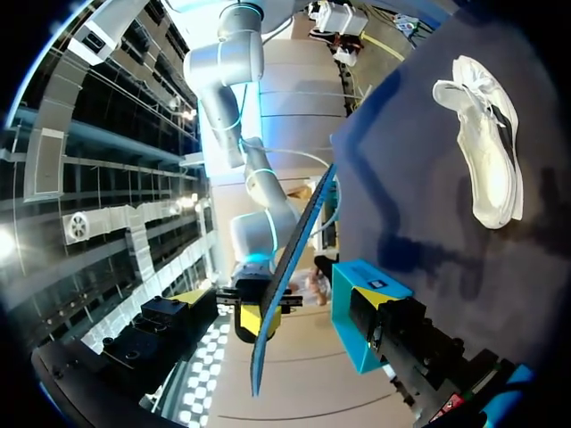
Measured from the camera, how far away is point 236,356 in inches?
68.14

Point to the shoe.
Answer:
[486,152]

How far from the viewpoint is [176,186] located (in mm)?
5804

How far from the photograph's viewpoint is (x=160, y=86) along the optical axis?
3.858 metres

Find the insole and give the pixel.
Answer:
(285, 267)

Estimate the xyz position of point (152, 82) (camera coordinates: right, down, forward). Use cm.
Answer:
(-395.6, -410.0, 348.3)

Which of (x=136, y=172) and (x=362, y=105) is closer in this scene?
(x=362, y=105)

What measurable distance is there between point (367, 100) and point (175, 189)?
21.827 feet

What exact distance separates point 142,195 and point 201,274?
375.7cm

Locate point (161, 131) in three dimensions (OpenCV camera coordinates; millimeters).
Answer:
(-3947, -2807, 4668)

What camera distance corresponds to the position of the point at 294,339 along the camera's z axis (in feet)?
6.596

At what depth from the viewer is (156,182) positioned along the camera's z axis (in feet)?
15.816

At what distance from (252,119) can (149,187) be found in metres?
4.602

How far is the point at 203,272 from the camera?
6767mm

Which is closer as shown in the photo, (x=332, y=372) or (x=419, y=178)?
(x=419, y=178)

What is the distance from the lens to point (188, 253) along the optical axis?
18.787ft

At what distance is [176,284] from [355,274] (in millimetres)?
6120

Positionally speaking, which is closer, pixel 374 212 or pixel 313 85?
pixel 374 212

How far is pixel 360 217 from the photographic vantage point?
0.767m
